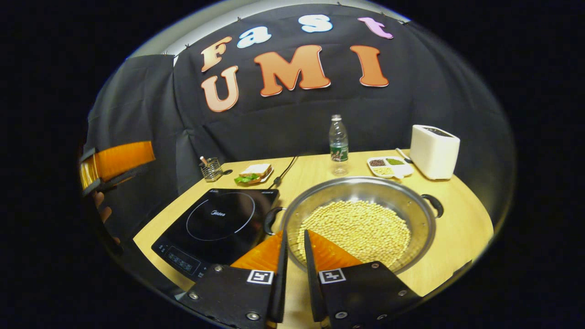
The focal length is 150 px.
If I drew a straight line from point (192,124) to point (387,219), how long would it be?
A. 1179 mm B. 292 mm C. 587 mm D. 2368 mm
A. 1179 mm

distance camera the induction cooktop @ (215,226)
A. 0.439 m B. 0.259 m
B. 0.259 m

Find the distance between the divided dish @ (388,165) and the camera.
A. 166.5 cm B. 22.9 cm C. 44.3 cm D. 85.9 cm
C. 44.3 cm

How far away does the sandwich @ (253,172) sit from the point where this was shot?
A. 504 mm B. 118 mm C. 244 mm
A. 504 mm

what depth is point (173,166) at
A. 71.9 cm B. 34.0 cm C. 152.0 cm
A. 71.9 cm

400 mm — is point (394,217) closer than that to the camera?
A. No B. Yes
B. Yes

